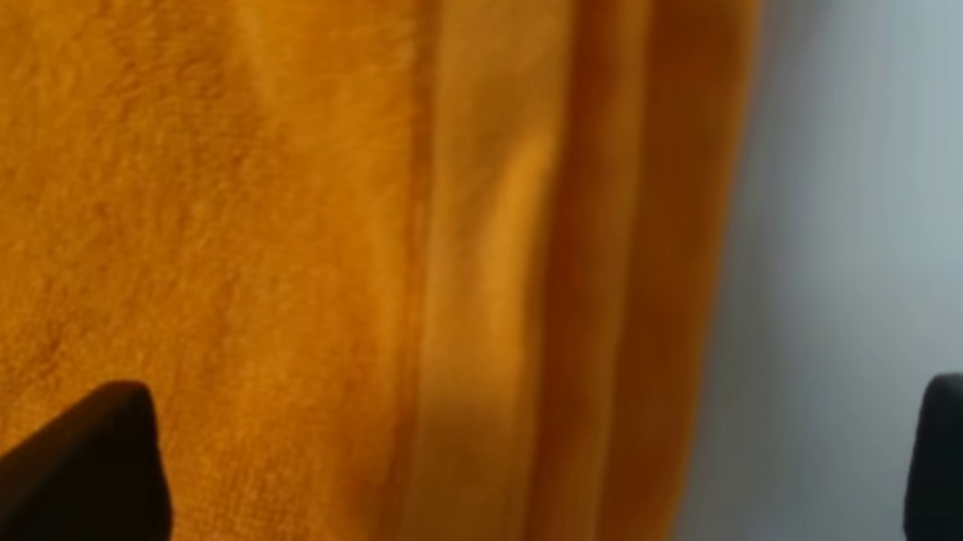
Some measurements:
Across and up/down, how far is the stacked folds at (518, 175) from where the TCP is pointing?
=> Left: 0.000 m, then up: 0.023 m
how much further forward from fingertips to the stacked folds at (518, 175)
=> 0.017 m
